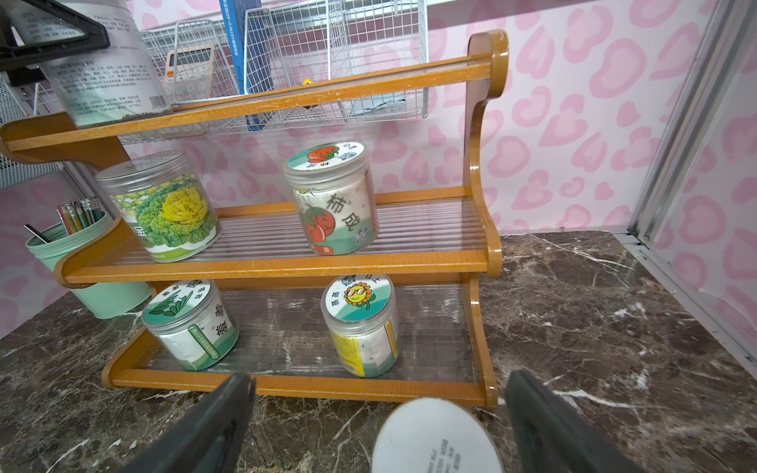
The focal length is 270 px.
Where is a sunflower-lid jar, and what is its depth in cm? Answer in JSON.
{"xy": [358, 304], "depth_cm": 28.8}
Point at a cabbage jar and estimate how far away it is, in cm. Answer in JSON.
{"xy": [153, 188], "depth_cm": 27.4}
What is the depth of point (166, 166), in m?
0.278
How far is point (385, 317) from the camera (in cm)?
28.0
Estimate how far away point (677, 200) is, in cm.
44.5
